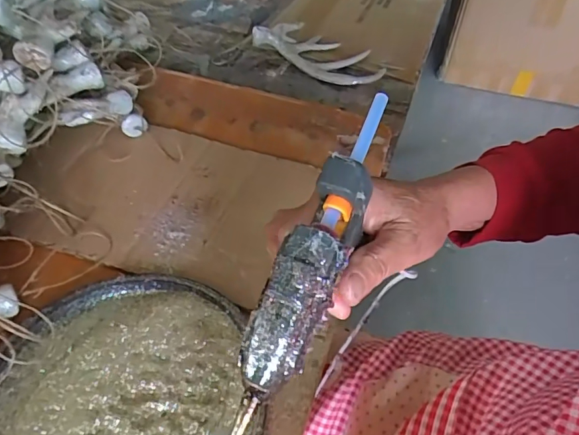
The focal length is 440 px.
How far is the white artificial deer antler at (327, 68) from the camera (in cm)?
74.1
